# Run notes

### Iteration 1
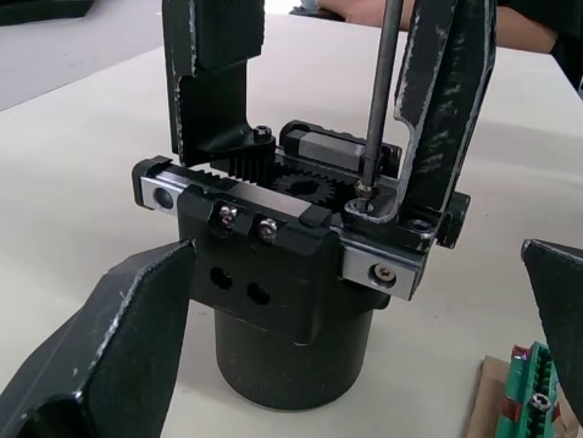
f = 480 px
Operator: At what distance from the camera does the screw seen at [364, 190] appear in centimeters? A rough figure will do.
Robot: 11 cm
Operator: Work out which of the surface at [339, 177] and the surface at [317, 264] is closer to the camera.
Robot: the surface at [317, 264]
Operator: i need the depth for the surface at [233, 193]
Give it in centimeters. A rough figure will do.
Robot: 11 cm
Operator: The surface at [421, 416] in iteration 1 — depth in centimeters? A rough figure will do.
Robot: 14 cm

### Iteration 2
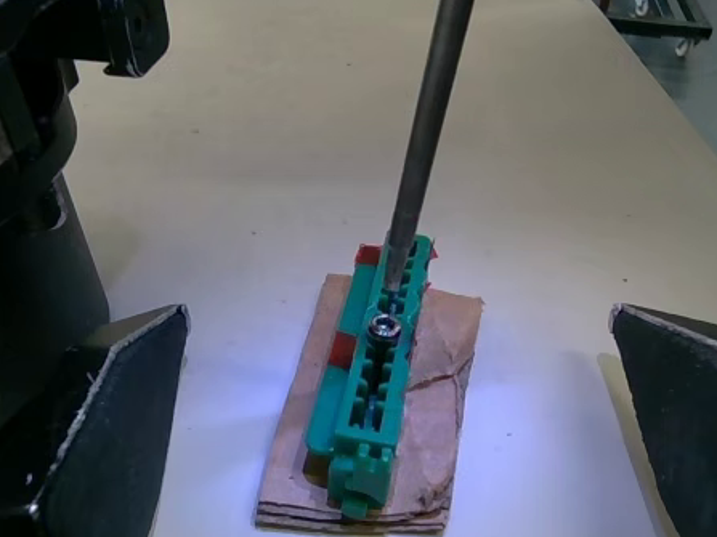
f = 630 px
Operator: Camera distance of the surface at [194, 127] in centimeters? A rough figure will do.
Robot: 17 cm

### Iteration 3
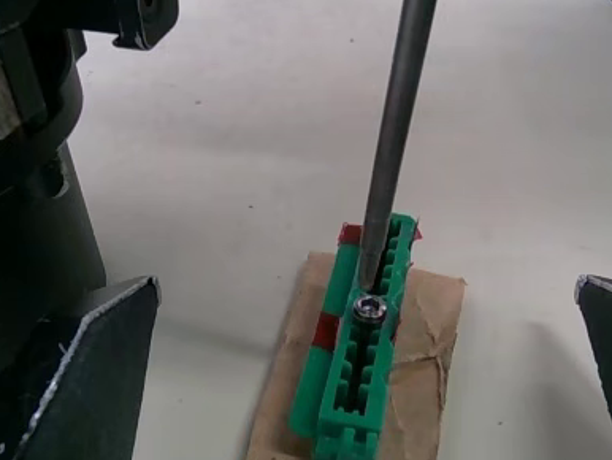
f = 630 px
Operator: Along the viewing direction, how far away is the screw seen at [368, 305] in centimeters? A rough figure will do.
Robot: 9 cm
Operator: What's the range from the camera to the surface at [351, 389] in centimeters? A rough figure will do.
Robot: 9 cm

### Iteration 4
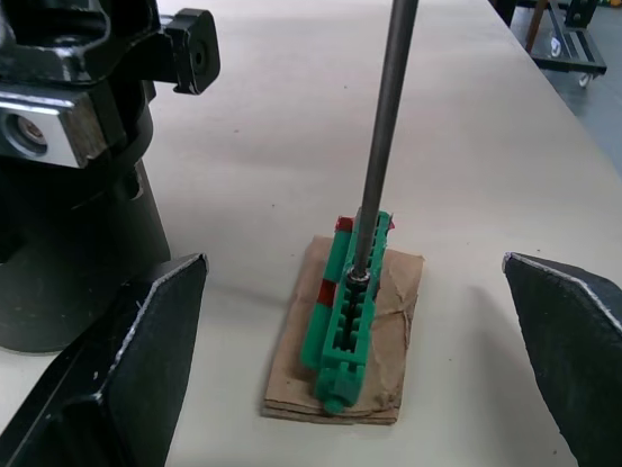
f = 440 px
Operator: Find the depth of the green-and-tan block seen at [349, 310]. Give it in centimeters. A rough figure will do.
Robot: 9 cm
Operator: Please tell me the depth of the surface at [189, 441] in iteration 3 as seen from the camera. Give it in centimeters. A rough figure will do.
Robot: 10 cm
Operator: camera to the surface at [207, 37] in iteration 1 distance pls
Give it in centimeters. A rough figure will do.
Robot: 11 cm
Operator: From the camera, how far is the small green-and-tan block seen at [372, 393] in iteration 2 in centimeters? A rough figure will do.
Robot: 9 cm
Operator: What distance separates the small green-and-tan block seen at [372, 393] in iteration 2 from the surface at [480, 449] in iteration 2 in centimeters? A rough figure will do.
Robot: 2 cm
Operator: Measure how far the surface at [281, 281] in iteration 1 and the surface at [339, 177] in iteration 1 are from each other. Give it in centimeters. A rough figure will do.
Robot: 4 cm
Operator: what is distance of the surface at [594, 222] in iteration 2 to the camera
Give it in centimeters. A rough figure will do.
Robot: 14 cm
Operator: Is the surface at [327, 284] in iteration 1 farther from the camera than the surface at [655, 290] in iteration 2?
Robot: no
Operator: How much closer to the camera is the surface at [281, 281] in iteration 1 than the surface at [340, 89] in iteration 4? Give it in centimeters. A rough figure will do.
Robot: 9 cm
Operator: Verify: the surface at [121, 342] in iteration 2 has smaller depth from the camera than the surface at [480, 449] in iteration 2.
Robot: yes
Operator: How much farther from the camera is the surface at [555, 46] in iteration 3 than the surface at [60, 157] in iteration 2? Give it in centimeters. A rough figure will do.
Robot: 11 cm
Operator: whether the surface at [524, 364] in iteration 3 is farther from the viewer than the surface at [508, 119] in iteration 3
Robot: no
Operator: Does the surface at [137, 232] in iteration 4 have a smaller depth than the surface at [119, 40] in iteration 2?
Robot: no
